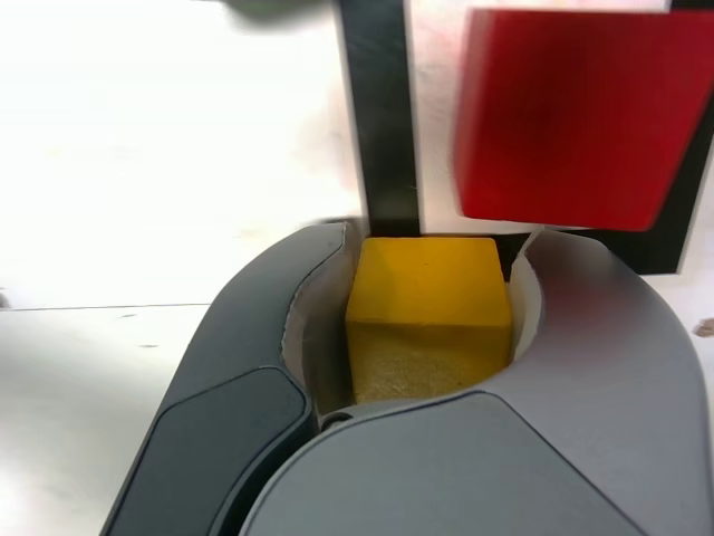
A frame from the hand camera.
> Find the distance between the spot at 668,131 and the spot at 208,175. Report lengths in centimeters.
12.3
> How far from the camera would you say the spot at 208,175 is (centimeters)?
14.2
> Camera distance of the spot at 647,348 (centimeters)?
6.7
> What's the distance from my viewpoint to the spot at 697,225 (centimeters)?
12.9
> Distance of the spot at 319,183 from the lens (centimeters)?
13.8
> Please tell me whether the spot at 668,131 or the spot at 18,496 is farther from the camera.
spot at 18,496
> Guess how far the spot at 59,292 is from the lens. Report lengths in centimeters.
17.7
